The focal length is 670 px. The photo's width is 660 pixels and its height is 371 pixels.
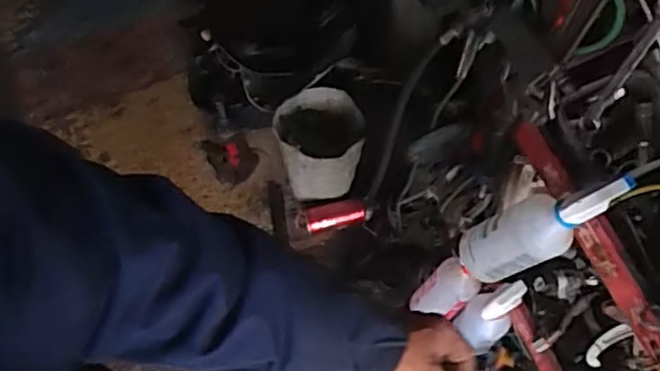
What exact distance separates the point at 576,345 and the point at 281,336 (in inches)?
24.32

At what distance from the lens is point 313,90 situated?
142.1cm

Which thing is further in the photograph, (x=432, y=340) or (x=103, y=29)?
(x=103, y=29)

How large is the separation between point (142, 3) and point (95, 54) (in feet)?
0.591

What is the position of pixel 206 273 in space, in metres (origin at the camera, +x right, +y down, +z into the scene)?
(-0.079, 0.056, 0.428)

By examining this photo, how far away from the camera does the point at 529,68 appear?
0.644 meters

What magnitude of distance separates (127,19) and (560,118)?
1.340 metres

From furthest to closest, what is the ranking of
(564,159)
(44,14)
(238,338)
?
(44,14) → (564,159) → (238,338)

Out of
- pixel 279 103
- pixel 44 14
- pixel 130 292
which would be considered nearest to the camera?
pixel 130 292

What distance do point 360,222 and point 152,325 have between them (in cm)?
106.5

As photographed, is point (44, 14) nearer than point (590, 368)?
No

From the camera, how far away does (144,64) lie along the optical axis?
168.1cm

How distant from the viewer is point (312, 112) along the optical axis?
150.0cm

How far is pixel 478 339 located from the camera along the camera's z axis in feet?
3.471

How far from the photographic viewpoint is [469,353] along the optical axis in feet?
1.830

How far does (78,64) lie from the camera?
1731 millimetres

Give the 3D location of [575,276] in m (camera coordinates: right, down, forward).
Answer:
(0.345, 0.128, 0.950)

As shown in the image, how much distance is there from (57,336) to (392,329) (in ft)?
0.825

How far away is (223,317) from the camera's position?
0.443m

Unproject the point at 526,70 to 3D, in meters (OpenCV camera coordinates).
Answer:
(0.188, -0.111, 0.647)

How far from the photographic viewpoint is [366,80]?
1.356 meters

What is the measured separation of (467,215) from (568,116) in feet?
0.845
